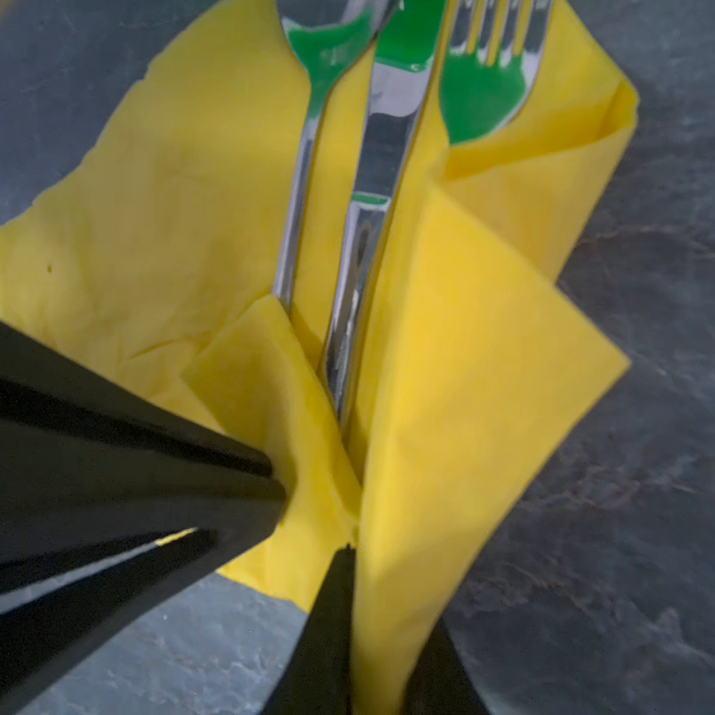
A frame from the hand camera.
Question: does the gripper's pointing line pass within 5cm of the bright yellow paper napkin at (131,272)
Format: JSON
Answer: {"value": false}

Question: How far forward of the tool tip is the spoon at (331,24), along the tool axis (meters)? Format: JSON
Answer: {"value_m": 0.073}

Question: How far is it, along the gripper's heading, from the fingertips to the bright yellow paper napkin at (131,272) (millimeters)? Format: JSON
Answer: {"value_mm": 69}

